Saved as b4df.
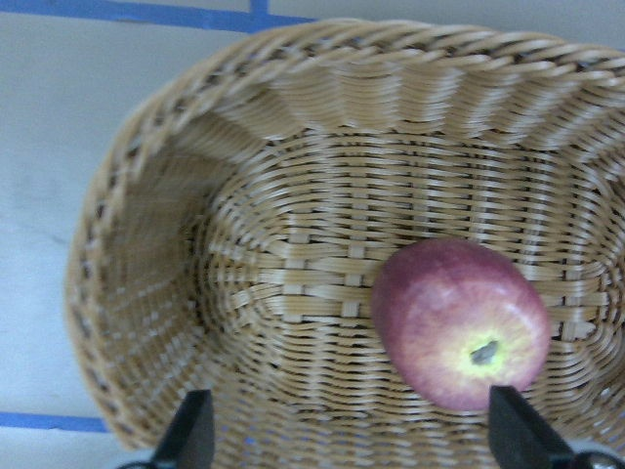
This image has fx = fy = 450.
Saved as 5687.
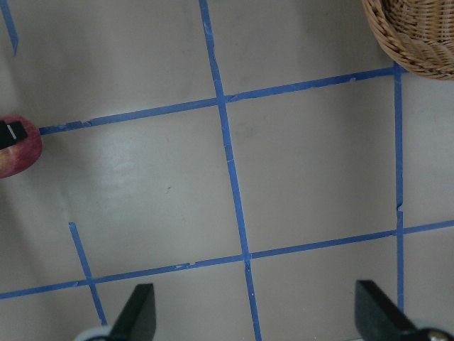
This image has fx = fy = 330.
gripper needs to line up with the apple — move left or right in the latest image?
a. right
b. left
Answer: b. left
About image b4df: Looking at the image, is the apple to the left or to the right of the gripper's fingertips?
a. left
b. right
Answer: b. right
